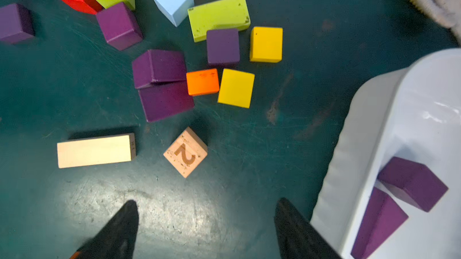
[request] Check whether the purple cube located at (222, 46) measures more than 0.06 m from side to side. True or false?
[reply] false
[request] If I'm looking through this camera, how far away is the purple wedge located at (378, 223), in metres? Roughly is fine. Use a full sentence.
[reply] The purple wedge located at (378, 223) sits 0.17 m from the camera.
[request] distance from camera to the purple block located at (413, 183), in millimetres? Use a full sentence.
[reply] Looking through the camera, the purple block located at (413, 183) is about 172 mm away.
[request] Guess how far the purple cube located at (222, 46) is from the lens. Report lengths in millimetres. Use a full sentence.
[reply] From the viewpoint of this photo, the purple cube located at (222, 46) is 182 mm away.
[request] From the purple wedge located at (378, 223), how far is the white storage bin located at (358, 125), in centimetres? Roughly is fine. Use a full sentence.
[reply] The purple wedge located at (378, 223) and the white storage bin located at (358, 125) sit about 8 cm from each other.
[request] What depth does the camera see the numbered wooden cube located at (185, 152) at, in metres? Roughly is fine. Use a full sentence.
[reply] Measured from the camera, the numbered wooden cube located at (185, 152) is 0.18 m away.
